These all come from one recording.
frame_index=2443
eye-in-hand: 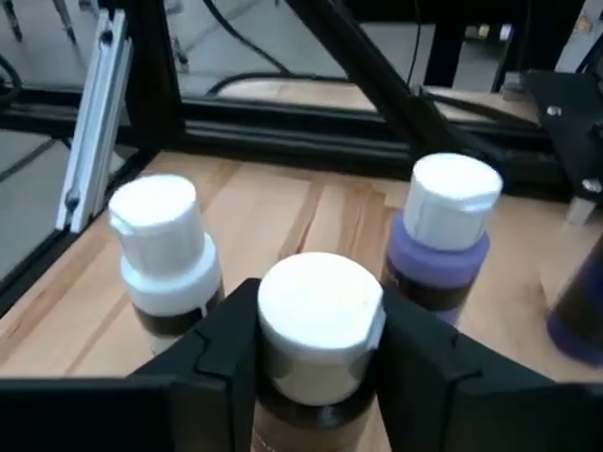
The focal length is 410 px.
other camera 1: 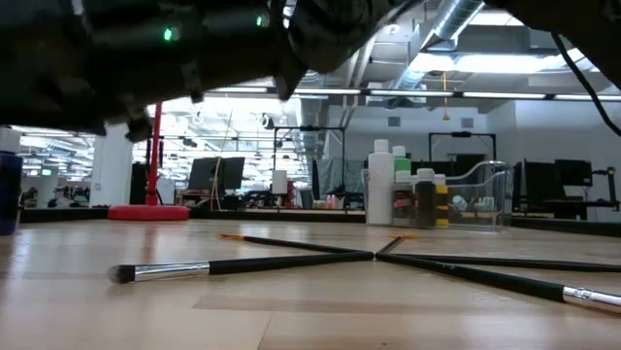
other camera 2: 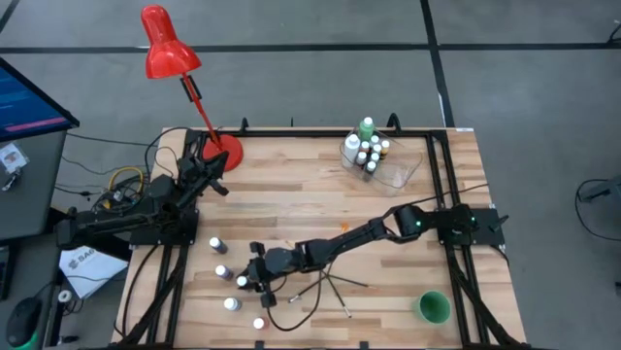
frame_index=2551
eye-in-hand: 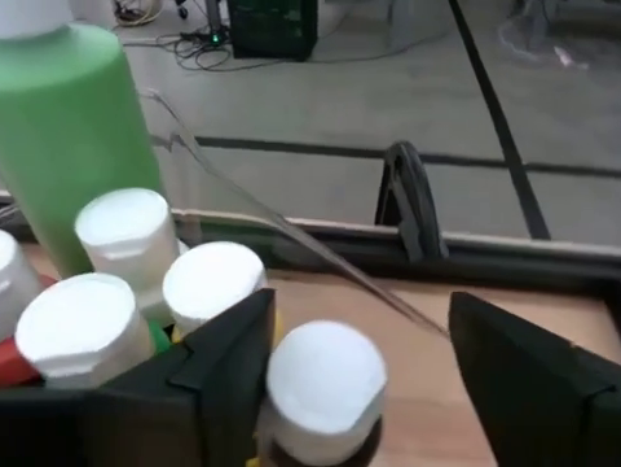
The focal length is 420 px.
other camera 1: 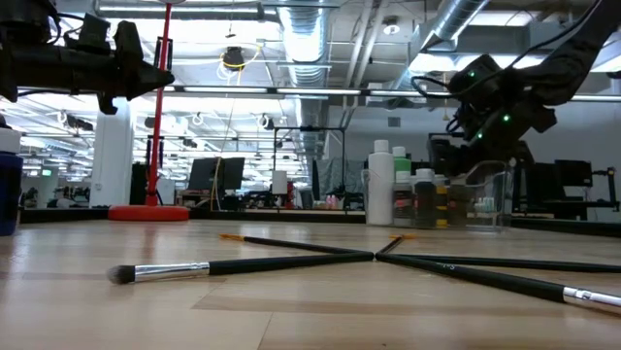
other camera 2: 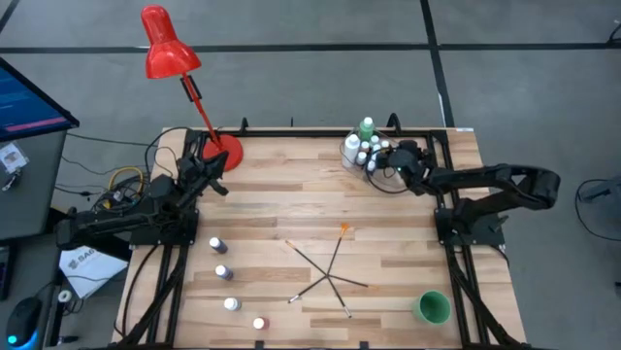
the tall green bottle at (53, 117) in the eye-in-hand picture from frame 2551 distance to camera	0.118 m
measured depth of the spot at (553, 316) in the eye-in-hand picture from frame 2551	0.228 m
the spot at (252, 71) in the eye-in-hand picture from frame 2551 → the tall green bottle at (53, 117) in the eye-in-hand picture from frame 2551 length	2.526 m
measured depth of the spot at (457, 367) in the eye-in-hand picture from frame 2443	0.064 m
